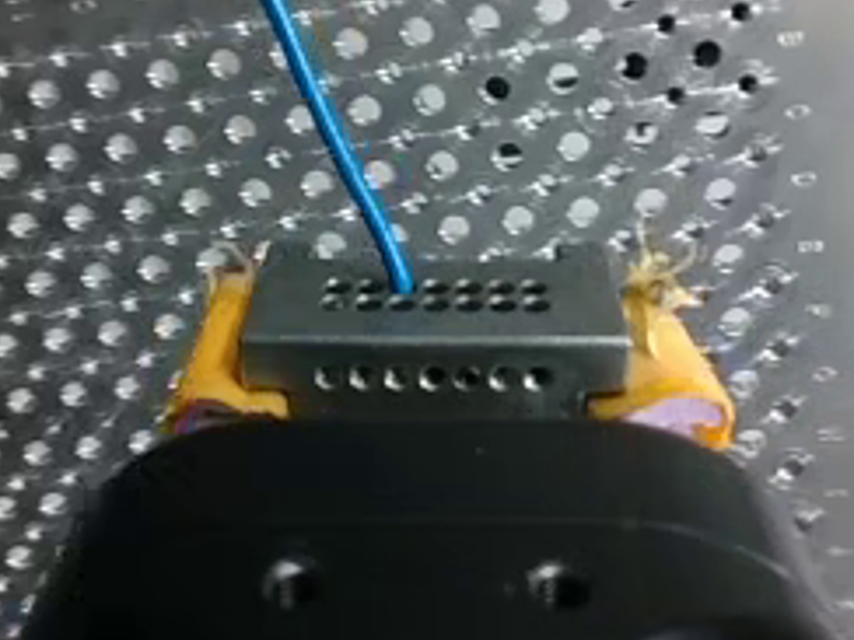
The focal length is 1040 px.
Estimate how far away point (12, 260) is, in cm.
34.9
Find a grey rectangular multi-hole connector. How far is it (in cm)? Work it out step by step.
Position in the image: (498, 344)
Endpoints: (246, 332), (624, 332)
Size in pixels = 624 − 246 = 378 px
True size ≈ 4.1 cm
Depth = focal length × true size ÷ size in pixels = 1040 × 4.1 ÷ 378 = 11.3 cm
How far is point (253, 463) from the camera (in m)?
0.084
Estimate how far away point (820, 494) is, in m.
0.329
